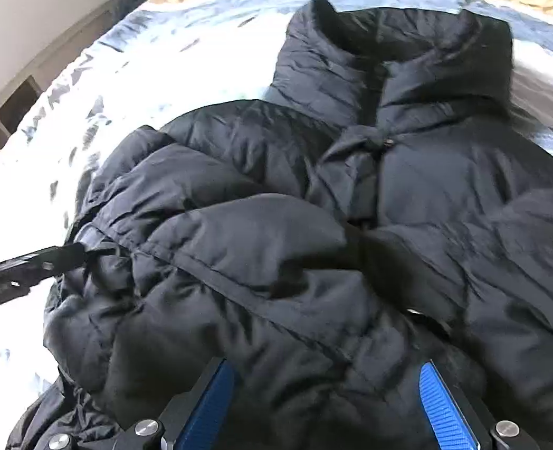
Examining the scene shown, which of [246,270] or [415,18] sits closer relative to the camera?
[246,270]

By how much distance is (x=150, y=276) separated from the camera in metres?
0.191

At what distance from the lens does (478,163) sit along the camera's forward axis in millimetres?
217

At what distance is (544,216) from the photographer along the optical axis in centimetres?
16.0

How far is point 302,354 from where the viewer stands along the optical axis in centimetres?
14.8

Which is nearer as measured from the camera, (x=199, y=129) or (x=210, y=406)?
(x=210, y=406)

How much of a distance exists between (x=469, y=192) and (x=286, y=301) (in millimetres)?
162

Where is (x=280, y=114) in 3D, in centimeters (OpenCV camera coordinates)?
(0.2, -11.2, 31.6)

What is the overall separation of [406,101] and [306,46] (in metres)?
0.147

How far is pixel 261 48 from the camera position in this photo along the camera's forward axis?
52.2 centimetres

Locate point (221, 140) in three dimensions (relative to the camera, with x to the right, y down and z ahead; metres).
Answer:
(-0.055, -0.083, 0.310)

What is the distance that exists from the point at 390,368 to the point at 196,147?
26.9cm

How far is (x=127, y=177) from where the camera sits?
0.829 feet

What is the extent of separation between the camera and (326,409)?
134 millimetres

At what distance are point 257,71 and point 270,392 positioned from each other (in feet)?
1.511

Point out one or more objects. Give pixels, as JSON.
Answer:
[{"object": "large black puffer jacket", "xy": [373, 243]}]

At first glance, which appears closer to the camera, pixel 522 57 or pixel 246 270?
pixel 246 270

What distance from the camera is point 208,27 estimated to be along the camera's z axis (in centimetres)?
66.7
